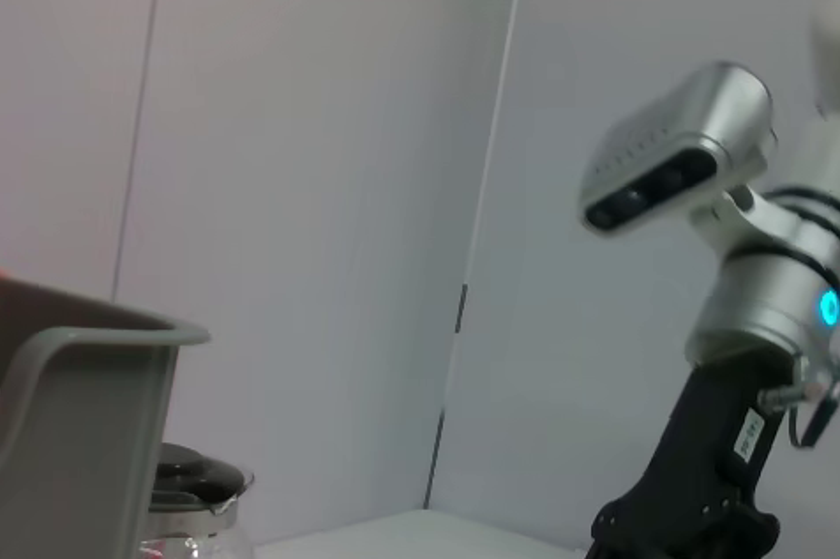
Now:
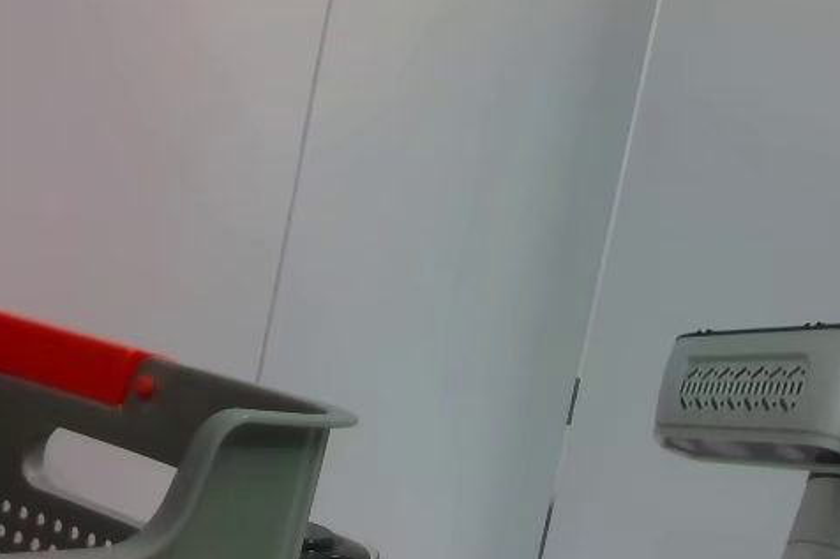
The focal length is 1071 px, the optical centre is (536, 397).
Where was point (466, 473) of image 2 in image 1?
[352, 386]
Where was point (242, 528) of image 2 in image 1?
[81, 458]
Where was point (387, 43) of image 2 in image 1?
out of view
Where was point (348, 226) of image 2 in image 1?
[207, 124]
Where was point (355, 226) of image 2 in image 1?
[215, 124]
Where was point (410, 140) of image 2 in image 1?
[272, 28]
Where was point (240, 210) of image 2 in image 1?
[83, 106]
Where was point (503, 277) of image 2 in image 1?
[382, 179]
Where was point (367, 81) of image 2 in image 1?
out of view
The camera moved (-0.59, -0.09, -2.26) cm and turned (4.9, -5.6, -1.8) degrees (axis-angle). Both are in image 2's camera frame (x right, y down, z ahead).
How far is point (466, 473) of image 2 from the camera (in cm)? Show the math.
Match in image 1: (352, 386)
Lens distortion: small
With the camera's turn undone = (352, 386) rotated by (-4.9, 5.6, 1.8) degrees = (457, 473)
Shift in x = 457 - 466 = -9 px, too small to triangulate
Depth ≈ 87.1 cm
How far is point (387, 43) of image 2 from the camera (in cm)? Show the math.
Match in image 1: out of view, so can't triangulate
Depth ≈ 69.8 cm
